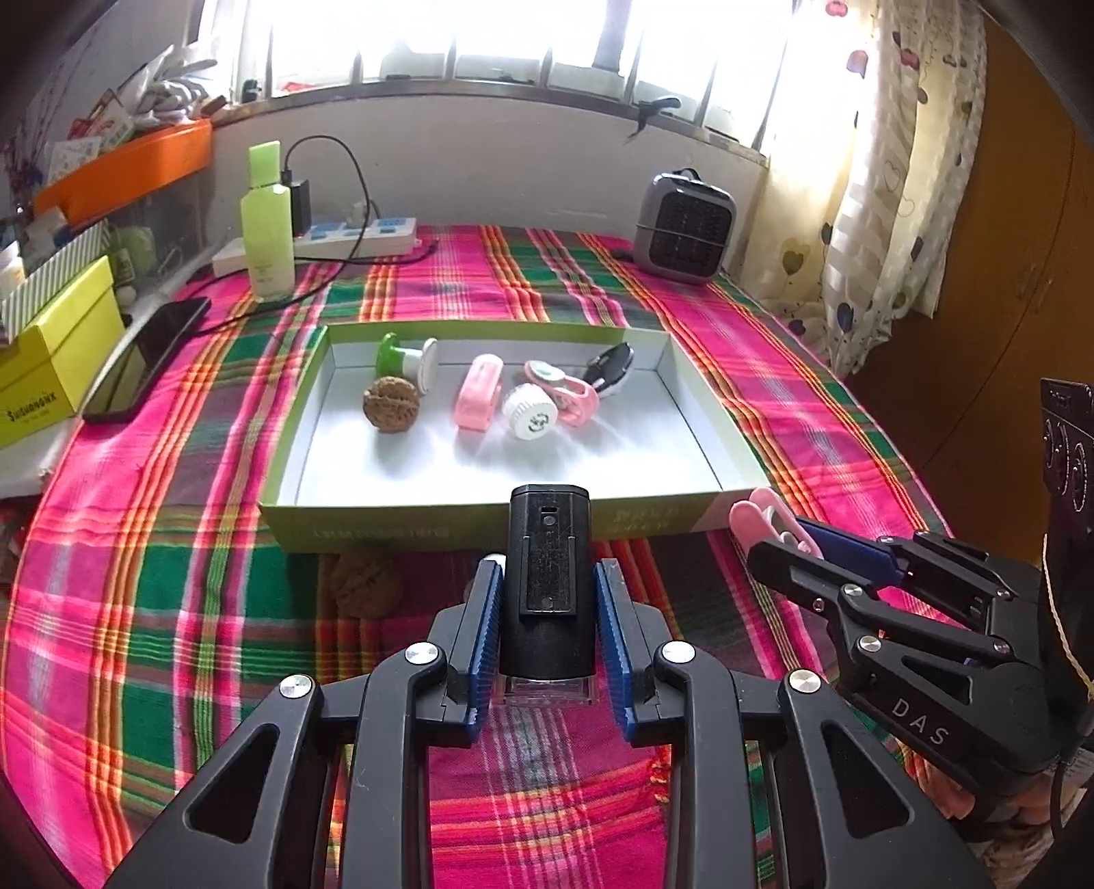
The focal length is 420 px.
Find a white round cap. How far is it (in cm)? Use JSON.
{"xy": [530, 412], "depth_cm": 22.4}
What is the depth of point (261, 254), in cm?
28.0
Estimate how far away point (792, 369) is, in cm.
38.0
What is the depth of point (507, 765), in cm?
12.8
